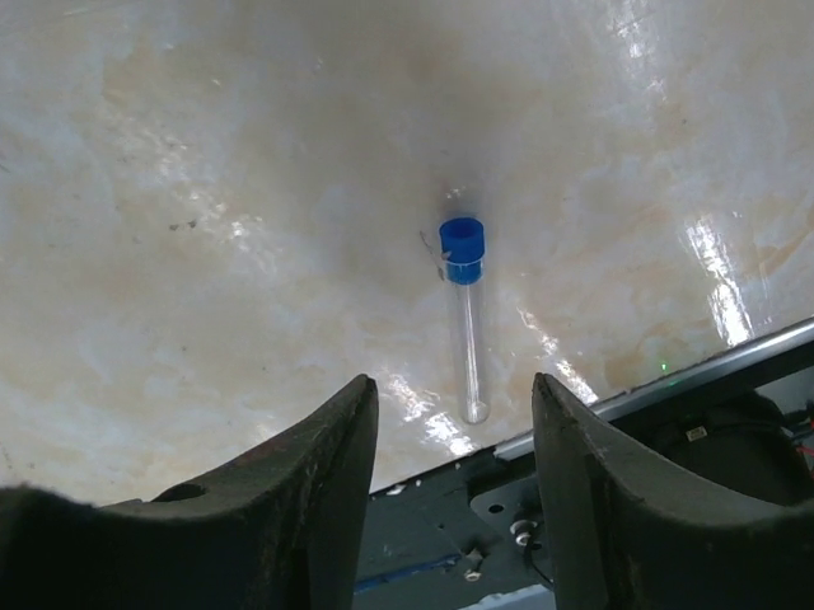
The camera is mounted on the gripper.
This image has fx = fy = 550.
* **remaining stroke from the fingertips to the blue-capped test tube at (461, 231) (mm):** 38
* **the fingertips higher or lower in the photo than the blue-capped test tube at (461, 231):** lower
